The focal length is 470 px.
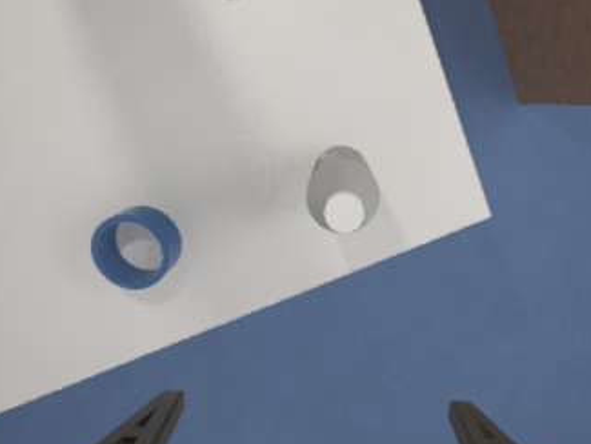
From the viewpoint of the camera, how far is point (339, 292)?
56.89 inches

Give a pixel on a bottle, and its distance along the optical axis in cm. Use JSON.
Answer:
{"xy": [342, 181], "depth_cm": 38.8}

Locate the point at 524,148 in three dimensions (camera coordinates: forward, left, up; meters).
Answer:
(1.293, -0.648, 0.206)

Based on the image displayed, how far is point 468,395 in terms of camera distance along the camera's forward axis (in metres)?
1.499

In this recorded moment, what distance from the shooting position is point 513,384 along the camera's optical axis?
1.476 m

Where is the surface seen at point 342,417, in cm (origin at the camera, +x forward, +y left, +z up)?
(155.8, -16.6, -67.8)

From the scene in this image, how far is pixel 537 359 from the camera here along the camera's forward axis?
1.446 metres

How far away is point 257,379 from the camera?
1547 mm

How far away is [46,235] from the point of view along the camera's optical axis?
24.05 inches

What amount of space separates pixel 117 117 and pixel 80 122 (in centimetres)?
4.4

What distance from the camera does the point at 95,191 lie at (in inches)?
23.27

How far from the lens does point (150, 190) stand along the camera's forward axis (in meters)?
0.585

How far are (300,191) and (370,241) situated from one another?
0.105 metres
